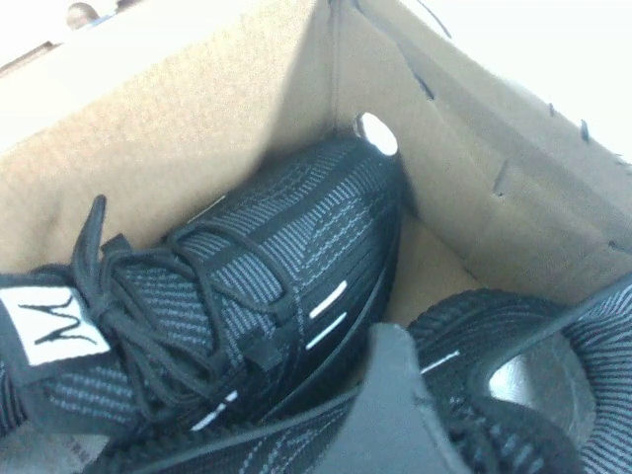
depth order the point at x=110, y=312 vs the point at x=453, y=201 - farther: point at x=453, y=201
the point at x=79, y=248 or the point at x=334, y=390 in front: point at x=79, y=248
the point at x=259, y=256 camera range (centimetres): 24
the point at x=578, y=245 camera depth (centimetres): 24
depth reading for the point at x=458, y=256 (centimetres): 31
